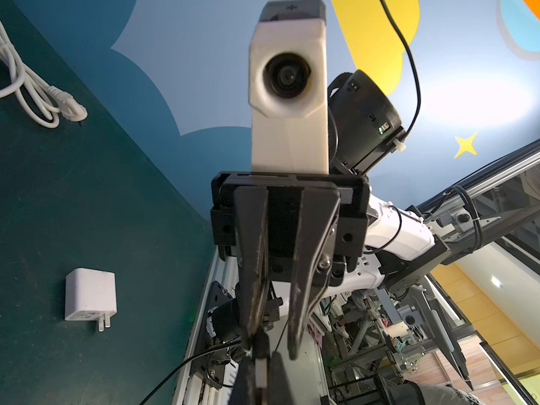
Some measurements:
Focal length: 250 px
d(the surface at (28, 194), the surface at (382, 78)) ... 64.7 centimetres
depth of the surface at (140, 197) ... 47.8 centimetres
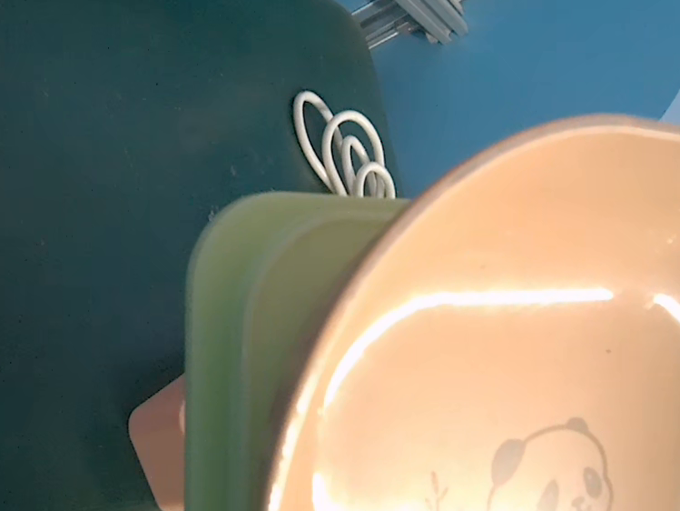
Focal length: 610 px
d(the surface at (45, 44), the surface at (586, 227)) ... 23.9 centimetres
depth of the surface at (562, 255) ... 14.3 centimetres
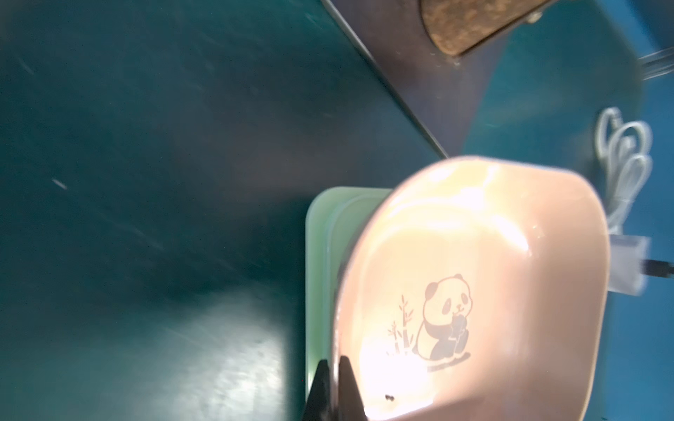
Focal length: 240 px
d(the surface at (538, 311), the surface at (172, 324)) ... 21.8 centimetres
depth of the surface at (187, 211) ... 10.7 centimetres
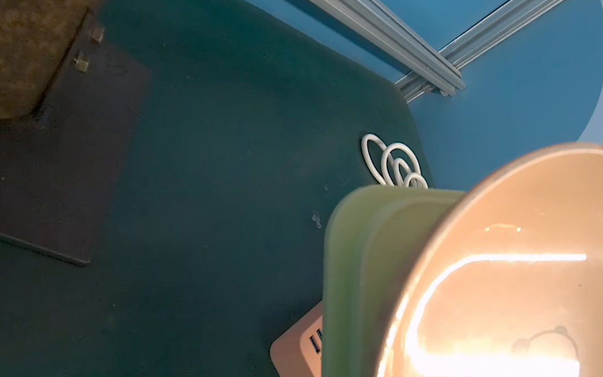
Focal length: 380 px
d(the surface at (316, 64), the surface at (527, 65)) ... 34.9 centimetres
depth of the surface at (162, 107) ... 28.7 centimetres
